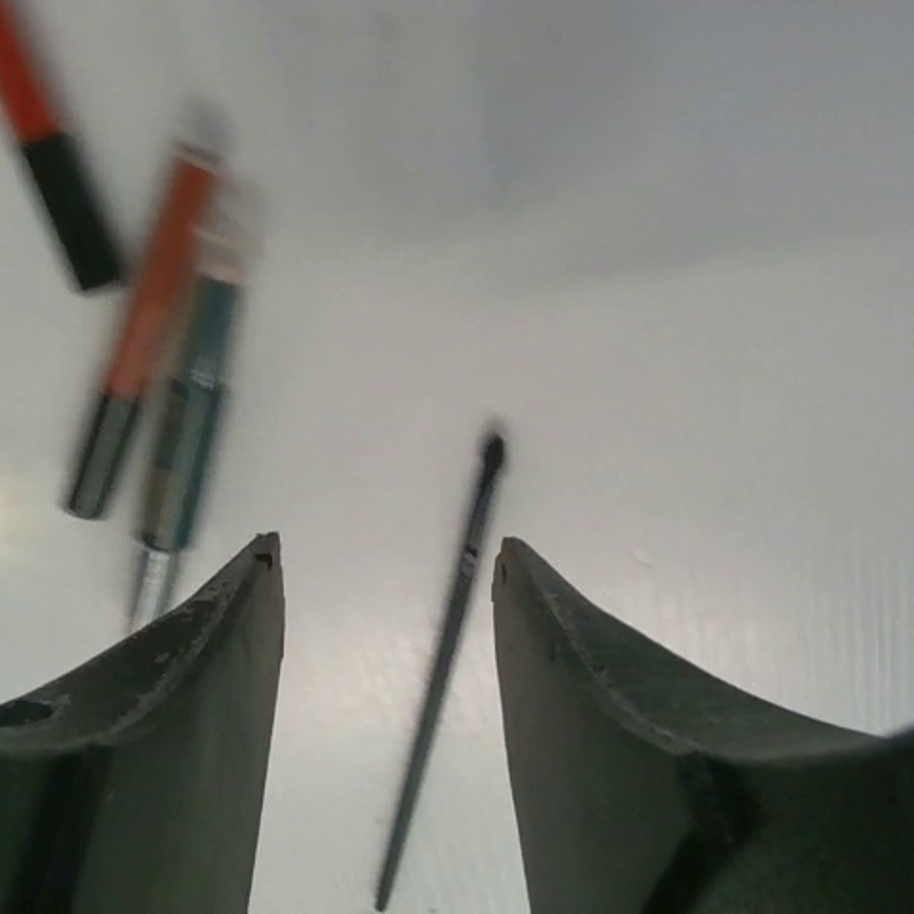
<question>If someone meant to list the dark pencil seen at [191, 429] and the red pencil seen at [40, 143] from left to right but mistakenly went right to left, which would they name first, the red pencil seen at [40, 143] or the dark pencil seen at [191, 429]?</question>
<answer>the dark pencil</answer>
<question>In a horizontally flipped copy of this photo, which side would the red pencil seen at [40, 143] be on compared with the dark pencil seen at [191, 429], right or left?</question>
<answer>right</answer>
